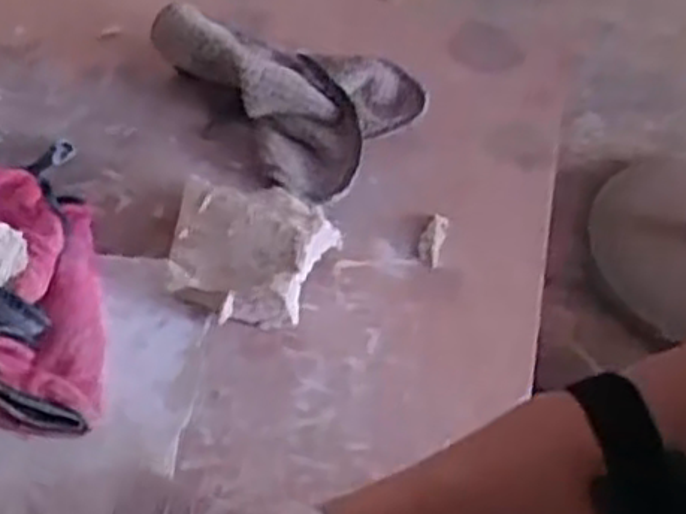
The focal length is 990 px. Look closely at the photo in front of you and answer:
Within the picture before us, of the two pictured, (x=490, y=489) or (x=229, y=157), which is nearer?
(x=490, y=489)

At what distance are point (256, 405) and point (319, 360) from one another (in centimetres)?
5.3

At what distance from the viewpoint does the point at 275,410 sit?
0.604m

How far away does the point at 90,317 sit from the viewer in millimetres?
621

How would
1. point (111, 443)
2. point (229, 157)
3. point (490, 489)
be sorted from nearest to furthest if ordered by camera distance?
point (490, 489) < point (111, 443) < point (229, 157)

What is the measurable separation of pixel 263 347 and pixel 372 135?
0.199 metres

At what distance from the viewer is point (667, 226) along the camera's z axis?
164.5 cm

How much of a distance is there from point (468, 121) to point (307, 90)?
0.135 m

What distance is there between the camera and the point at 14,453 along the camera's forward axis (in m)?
0.555

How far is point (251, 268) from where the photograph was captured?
63.2 centimetres

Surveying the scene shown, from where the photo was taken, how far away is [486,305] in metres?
0.679

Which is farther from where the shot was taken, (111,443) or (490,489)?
(111,443)

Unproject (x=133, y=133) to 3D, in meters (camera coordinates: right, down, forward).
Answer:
(-0.158, -0.091, 0.743)

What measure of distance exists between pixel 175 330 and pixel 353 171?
179mm

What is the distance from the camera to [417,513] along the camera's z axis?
0.367 metres

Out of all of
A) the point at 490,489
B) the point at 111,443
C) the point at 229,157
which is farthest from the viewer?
the point at 229,157

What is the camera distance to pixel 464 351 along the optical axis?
65.1 cm

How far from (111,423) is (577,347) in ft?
3.479

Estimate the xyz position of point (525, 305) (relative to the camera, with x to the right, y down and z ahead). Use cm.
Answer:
(11.9, 3.4, 68.1)

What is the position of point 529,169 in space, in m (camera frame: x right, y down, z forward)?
(0.134, -0.062, 0.766)

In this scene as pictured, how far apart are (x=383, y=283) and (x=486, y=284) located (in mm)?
70

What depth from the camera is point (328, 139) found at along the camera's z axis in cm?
72.4
